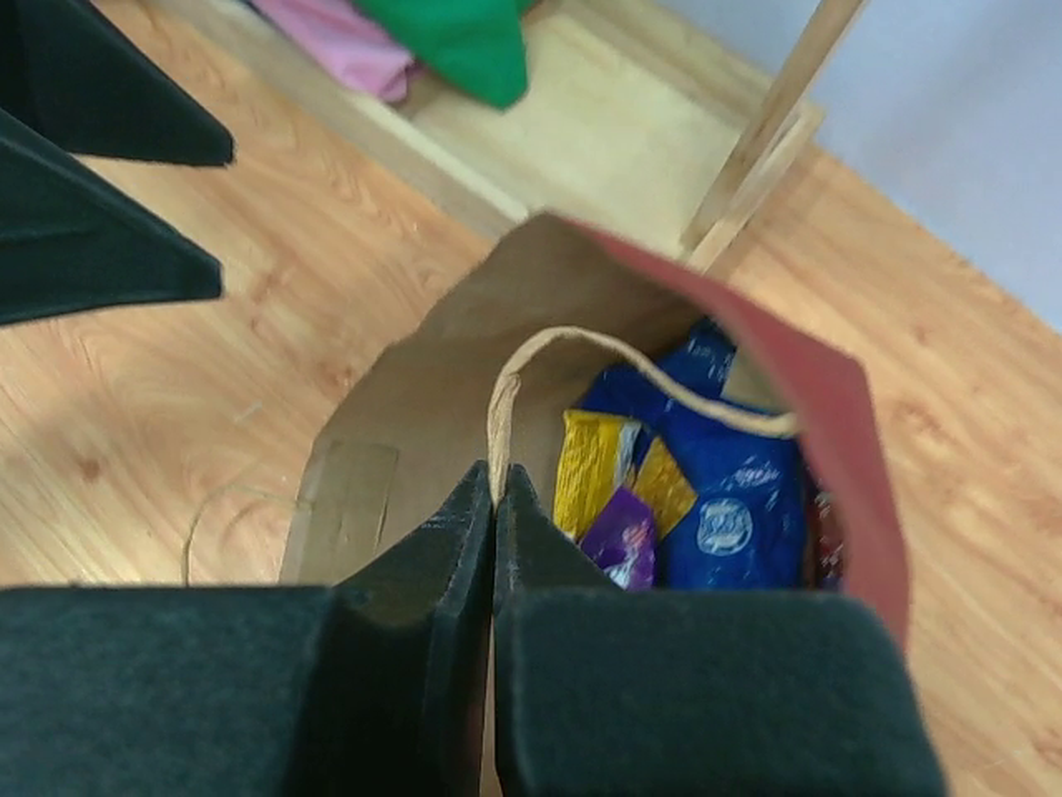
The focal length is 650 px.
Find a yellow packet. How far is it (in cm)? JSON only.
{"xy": [594, 465], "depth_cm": 37.7}
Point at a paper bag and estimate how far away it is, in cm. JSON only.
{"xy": [404, 439], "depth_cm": 38.4}
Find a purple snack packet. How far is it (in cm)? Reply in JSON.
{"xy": [618, 543], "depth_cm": 34.0}
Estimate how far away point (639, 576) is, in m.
0.32
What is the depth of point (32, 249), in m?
0.17
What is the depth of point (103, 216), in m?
0.17
